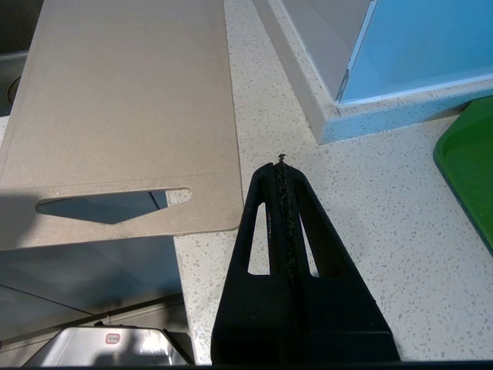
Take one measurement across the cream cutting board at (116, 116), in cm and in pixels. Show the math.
Real size ≈ 25.6 cm
Endpoints: (6, 126), (233, 106)
Size in pixels = √((233 - 6)² + (126 - 106)²) = 228 px
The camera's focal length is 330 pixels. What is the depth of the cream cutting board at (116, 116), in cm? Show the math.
Depth = focal length × real size / size in pixels = 330 × 25.6 / 228 = 37.1 cm
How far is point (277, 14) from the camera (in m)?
0.402
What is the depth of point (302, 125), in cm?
37.9
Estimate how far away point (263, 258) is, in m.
0.304
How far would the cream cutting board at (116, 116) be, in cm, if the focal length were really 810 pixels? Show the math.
Depth = focal length × real size / size in pixels = 810 × 25.6 / 228 = 90.9 cm
